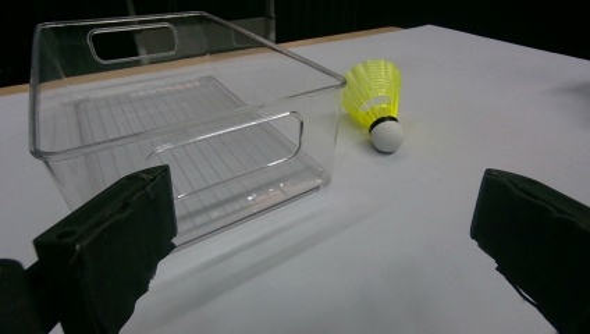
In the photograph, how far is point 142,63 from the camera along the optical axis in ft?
1.15

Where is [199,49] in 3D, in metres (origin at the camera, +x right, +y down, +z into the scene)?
(-0.117, -0.144, 0.368)

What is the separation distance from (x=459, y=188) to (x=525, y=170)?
7.1 cm

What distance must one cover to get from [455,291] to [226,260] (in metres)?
0.12

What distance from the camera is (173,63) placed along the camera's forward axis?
1.217 ft

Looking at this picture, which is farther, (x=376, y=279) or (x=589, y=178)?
(x=589, y=178)

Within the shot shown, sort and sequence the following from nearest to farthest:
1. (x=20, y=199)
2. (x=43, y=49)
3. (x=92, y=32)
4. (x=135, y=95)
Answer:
(x=20, y=199) → (x=43, y=49) → (x=92, y=32) → (x=135, y=95)

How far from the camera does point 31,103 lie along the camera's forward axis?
0.14 m

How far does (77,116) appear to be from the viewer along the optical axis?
0.959 ft

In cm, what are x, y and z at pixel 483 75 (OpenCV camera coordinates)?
(26.9, -13.1, 42.9)

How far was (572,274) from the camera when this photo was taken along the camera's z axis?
0.06m

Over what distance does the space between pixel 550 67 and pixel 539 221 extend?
553 mm

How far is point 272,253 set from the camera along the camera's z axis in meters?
0.17

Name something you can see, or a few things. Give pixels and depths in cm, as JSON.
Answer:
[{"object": "shuttlecock", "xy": [377, 102], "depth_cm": 26.6}]

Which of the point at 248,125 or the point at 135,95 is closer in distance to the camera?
the point at 248,125

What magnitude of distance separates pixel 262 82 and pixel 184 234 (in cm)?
15.6

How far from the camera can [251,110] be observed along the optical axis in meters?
0.15

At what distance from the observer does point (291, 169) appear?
0.20 meters
